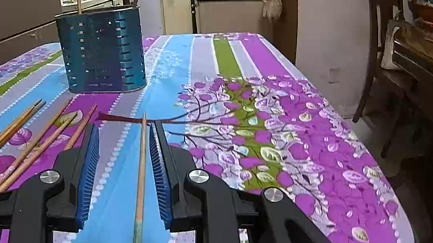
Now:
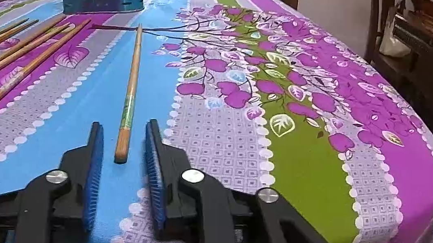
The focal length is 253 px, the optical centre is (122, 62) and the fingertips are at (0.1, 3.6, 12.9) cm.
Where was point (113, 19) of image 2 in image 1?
[118, 104]
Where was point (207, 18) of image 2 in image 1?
[207, 99]
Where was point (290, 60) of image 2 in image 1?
[282, 155]
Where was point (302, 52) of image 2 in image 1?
[295, 140]
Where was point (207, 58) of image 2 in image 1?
[205, 163]
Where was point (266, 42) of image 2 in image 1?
[263, 130]
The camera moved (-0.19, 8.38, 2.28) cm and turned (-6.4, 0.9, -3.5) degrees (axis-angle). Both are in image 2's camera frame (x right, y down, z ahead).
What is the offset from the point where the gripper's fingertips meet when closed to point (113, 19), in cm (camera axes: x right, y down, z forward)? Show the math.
Match in image 1: (118, 104)
Lens distortion: small
With the camera's turn undone = (118, 104) rotated by (6.4, -0.9, 3.5) degrees = (112, 75)
Shift in y = 75 − 19 = 56 px
Pixels from centre = 75 − 62 = 13 px
Depth = (focal length × move down − pixels from centre × move ahead) ÷ shift = (253 × 8.38 − 13 × 2.28) ÷ 56 = (2120.14 − 29.64) ÷ 56 = 2090.5 ÷ 56 = 37.3 cm
Right of the camera = (x − centre x) × depth ÷ focal length = (113 − 122) × 37.3 ÷ 253 = -1.3 cm
Down from the camera = (y − centre y) × depth ÷ focal length = (19 − 62) × 37.3 ÷ 253 = -6.3 cm
From the fingertips = (right, down, depth) − fingertips = (-1.3, -6.3, 37.3) − (0.1, 3.6, 12.9) = (-1.4, -9.9, 24.4) cm
Between the fingers? no
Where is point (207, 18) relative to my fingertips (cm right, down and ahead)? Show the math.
Match in image 1: (207, 99)
Lens distortion: too large to triangulate
Depth ≈ 34.0 cm
Right of the camera ≈ 12.0 cm
Down from the camera ≈ -6.3 cm
From the fingertips = (right, down, depth) − fingertips = (12.0, -6.3, 34.0) − (0.1, 3.6, 12.9) = (11.9, -9.9, 21.1) cm
Between the fingers? no
